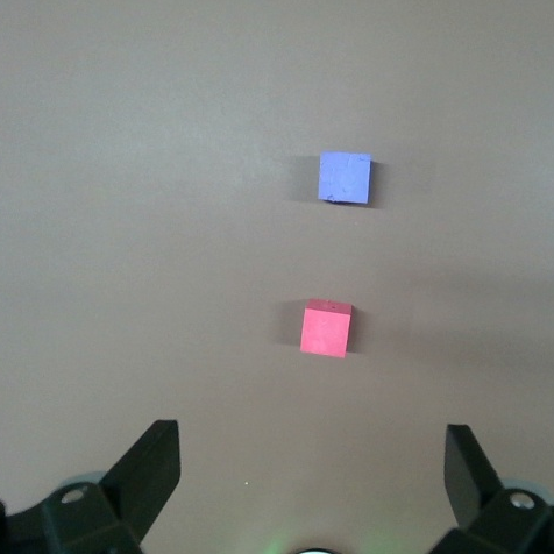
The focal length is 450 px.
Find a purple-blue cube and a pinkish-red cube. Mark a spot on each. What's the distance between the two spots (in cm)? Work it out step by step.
Purple-blue cube: pixel (346, 178), depth ≈ 55.4 cm
Pinkish-red cube: pixel (326, 331), depth ≈ 58.9 cm
Difference across the image ≈ 19.3 cm
Depth difference = 58.9 − 55.4 = 3.5 cm
Distance = √(difference across the image² + depth difference²) = √(19.3² + 3.5²) = 19.6 cm
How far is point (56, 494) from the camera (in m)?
0.107
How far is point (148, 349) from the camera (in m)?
0.664
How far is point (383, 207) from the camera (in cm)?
61.7
